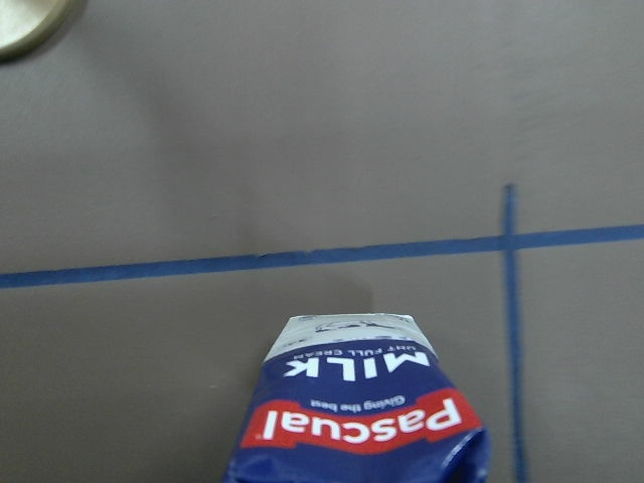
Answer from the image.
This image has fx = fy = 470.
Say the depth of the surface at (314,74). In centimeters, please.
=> 30.7 cm
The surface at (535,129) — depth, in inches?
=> 12.1 in
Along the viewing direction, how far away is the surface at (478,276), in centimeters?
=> 30.9 cm
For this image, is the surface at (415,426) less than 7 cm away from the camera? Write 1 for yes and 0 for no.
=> 0
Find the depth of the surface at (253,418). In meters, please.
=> 0.168 m
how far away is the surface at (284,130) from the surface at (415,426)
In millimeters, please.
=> 211 mm
